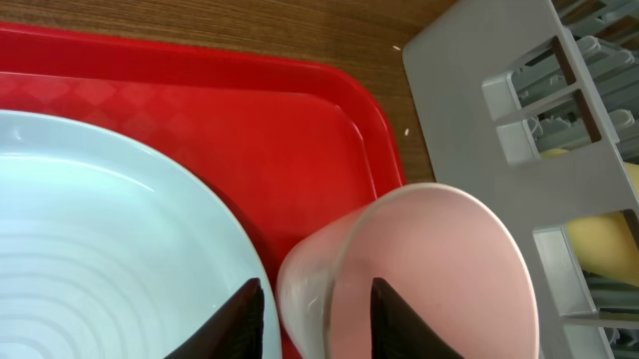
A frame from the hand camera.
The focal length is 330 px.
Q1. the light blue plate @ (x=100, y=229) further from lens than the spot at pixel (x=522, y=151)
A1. No.

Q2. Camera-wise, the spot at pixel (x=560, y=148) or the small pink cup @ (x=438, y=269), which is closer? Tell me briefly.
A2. Closer: the small pink cup @ (x=438, y=269)

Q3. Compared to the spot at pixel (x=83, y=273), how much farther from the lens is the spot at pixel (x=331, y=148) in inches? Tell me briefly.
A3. The gap is 2.9 inches.

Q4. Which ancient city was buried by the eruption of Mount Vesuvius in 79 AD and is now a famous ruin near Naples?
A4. The city was Pompeii.

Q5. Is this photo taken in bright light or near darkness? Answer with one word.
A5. Bright

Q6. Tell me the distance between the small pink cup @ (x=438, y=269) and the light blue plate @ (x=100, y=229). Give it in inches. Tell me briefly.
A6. Looks like 5.5 inches.

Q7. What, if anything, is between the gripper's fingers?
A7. The rim of a pink cup is between the black fingers.

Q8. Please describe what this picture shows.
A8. A black gripper is at the rim of a pink cup, next to a pale blue plate on a red tray, with a light grey rack to the right on a wooden surface.

